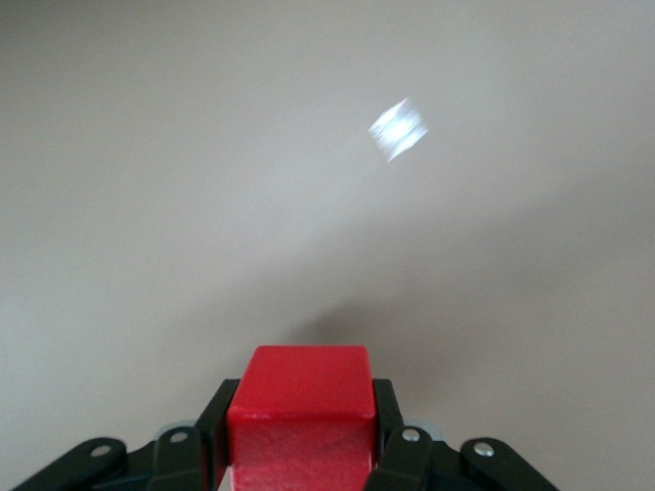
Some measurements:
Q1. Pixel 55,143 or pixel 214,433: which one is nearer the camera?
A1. pixel 214,433

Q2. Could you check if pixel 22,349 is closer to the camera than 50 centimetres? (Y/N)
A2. Y

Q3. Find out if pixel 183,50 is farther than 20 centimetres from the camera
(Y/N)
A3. Y

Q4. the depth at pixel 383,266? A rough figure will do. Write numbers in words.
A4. thirty centimetres

